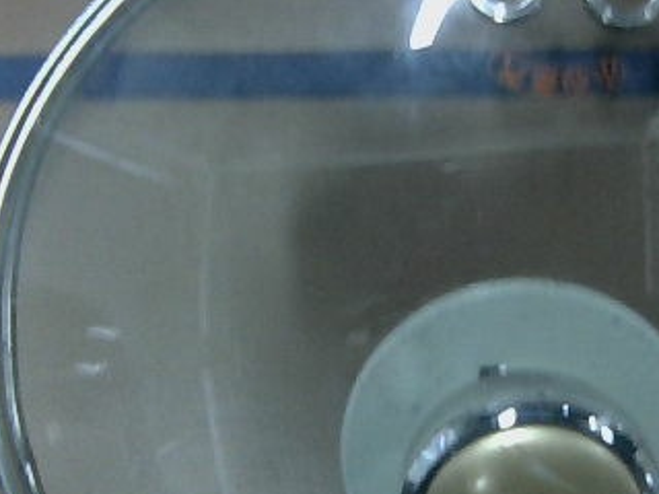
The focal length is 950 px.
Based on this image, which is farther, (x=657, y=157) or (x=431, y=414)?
(x=657, y=157)

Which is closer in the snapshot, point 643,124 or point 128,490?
point 643,124

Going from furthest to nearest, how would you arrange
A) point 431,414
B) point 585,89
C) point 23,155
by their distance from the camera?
point 23,155
point 585,89
point 431,414

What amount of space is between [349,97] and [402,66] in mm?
13

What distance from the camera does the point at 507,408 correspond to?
0.155 meters

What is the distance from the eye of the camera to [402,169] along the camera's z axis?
0.203 m

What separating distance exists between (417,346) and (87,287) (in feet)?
0.267

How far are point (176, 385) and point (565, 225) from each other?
0.095 metres

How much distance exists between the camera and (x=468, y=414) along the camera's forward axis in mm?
157

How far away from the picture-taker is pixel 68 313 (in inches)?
8.74

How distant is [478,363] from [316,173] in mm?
60

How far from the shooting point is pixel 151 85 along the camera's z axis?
0.676ft

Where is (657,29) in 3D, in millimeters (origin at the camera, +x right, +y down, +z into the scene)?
(67, -45, 188)

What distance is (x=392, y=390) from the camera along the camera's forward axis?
178 millimetres

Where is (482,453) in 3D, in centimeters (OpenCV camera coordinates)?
(2.5, 3.3, 15.2)

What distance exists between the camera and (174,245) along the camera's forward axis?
21.5 centimetres

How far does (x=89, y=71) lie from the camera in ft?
0.680

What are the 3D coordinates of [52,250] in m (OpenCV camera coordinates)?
(-0.060, 0.001, 0.219)

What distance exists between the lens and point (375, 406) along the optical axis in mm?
180

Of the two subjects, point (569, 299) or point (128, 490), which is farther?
point (128, 490)

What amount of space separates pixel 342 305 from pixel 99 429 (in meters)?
0.064

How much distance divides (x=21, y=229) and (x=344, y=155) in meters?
0.073

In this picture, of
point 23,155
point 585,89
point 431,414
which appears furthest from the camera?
point 23,155
